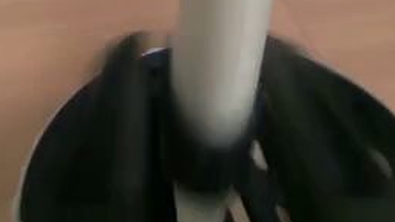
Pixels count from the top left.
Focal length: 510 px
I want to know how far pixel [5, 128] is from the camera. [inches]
16.6 in
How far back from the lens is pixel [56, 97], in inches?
17.8 in
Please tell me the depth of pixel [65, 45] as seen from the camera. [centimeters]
49.9 cm
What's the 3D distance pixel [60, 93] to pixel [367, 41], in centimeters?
33.5 cm
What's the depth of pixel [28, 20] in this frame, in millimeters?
518 mm
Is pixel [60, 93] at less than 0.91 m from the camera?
yes
